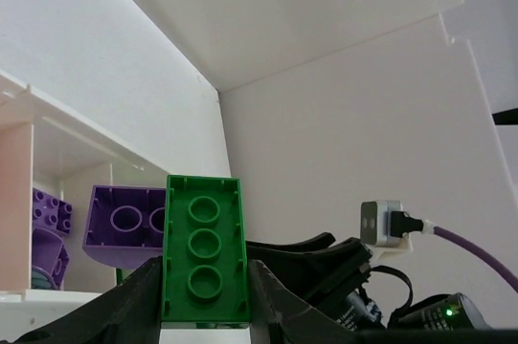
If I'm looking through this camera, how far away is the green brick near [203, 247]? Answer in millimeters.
147 mm

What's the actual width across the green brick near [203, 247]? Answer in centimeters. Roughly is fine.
3 cm

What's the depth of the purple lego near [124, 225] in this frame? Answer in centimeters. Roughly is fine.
17 cm

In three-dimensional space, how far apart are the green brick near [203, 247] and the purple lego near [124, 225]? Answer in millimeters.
44 mm

